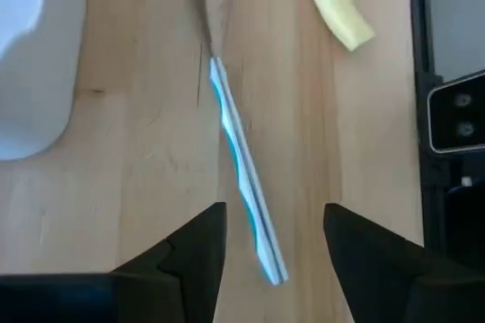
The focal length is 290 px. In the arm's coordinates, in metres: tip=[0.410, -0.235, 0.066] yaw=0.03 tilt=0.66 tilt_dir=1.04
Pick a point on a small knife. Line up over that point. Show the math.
Small knife: at (241, 170)
Going straight down, the gripper lands at: (237, 216)
Offset right in the image: about 0.001 m
Offset up in the image: about 0.023 m
Image right, in the arm's axes = (cos(yaw), sin(yaw)) = (cos(0.03), sin(0.03)) = (1.000, 0.030)
Image up, in the arm's axes = (-sin(yaw), cos(yaw)) = (-0.030, 1.000)
Move = offset right * image right + offset up * image up = 0.001 * (1.000, 0.030) + 0.023 * (-0.030, 1.000) = (0.000, 0.023) m
Target = tip + move = (0.410, -0.235) + (0.000, 0.023) = (0.410, -0.212) m
Distance to move = sqrt(0.000^2 + 0.023^2) = 0.023 m
Already lined up (within 0.02 m)? 0.023 >= 0.02, so no
